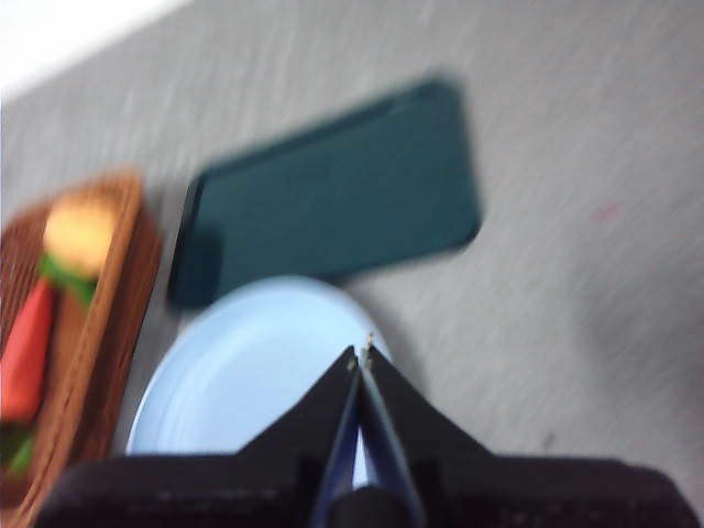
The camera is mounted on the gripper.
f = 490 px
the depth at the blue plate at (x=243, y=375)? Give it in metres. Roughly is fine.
0.35

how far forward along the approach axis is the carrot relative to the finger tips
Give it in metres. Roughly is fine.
0.28

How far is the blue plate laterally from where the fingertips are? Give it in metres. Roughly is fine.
left by 0.08

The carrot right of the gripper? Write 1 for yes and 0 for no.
0

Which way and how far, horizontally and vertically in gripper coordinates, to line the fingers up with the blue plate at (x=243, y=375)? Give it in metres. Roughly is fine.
left by 0.08, down by 0.13

